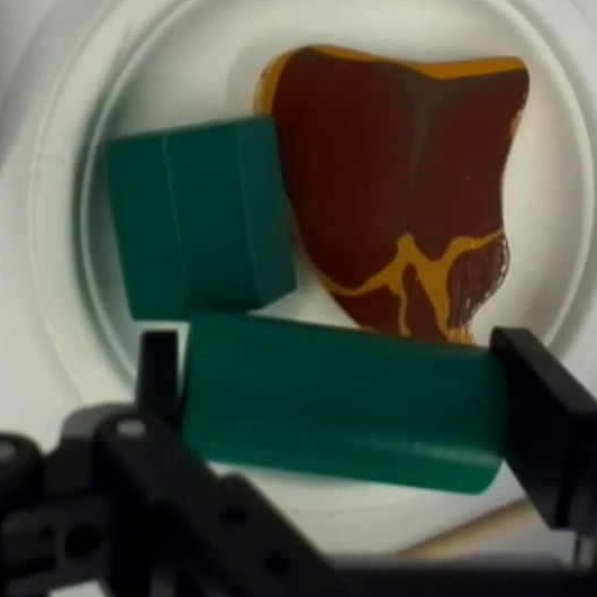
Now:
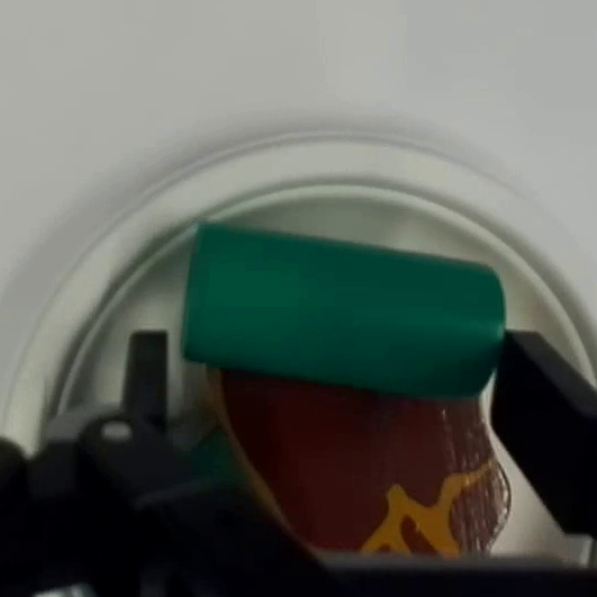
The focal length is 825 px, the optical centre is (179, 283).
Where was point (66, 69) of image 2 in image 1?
out of view
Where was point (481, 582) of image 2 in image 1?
on the gripper
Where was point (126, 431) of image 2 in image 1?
on the gripper
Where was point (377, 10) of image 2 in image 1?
out of view
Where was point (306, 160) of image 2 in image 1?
out of view
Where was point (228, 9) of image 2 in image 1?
out of view
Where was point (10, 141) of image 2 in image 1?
out of view
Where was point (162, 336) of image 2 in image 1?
on the gripper
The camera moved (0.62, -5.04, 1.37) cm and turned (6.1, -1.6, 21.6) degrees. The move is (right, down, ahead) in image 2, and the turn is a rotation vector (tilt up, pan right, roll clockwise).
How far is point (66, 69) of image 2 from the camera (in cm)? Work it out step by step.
Same point in image 1: out of view, so can't triangulate
Depth: about 18.8 cm
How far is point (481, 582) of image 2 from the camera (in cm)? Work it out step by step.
Same point in image 1: it moves with the camera, so can't triangulate
Depth: about 9.3 cm
